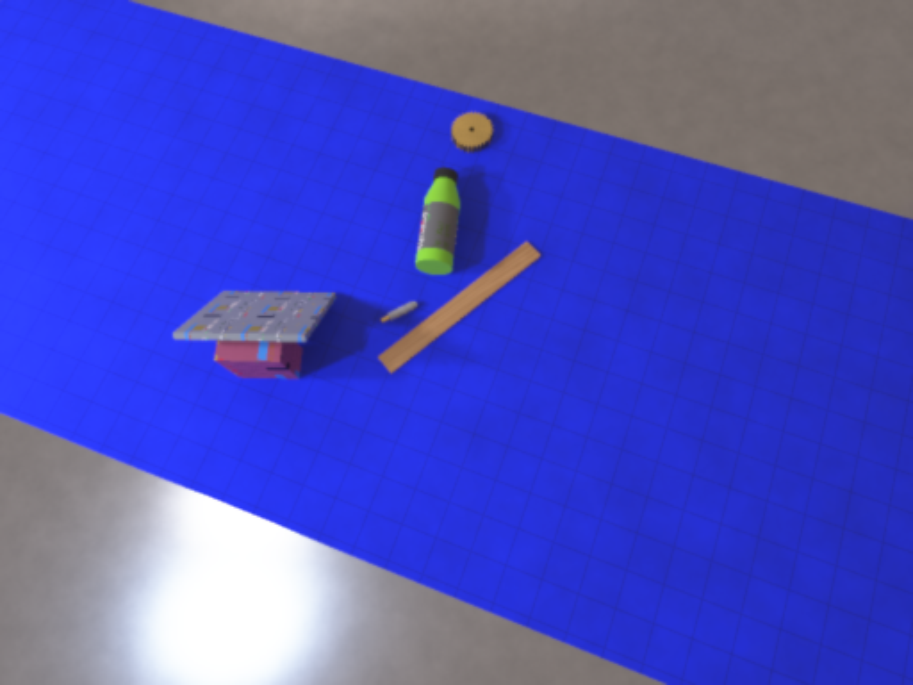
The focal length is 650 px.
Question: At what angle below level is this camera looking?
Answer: Approximately 72 degrees

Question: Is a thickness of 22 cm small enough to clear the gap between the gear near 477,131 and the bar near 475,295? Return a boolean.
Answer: False

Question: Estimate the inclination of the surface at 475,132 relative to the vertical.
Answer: Approximately 90 degrees

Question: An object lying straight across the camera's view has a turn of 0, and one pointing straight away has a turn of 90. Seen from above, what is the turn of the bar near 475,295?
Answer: Approximately 39 degrees

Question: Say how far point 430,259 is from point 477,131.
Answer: Approximately 20 cm

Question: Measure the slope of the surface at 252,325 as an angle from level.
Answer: Approximately 48 degrees

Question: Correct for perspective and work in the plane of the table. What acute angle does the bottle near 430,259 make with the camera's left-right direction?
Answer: Approximately 84 degrees

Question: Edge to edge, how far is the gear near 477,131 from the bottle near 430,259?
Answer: Approximately 5 cm

